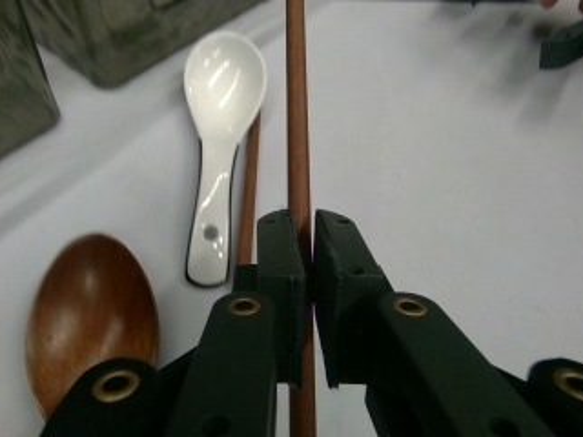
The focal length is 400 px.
the point at (332, 177) or the point at (117, 283) farther away ... the point at (332, 177)
more remote of the point at (117, 286) and the point at (503, 204) ... the point at (503, 204)
closer to viewer the point at (42, 392) vs the point at (81, 19) ... the point at (42, 392)
